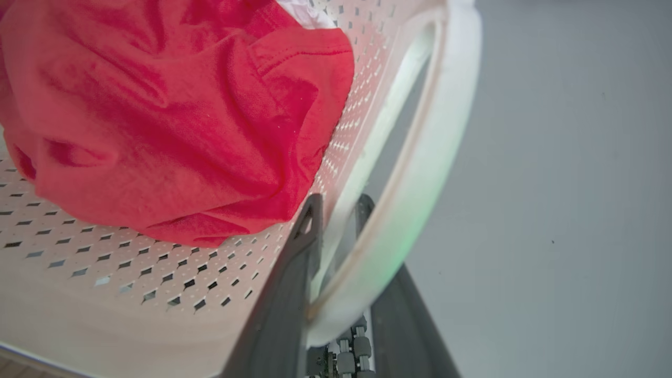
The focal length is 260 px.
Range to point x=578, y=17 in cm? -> 39.3 cm
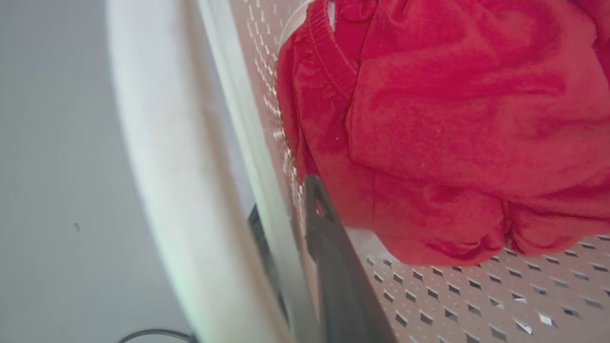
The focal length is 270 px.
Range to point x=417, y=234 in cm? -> 19.3 cm
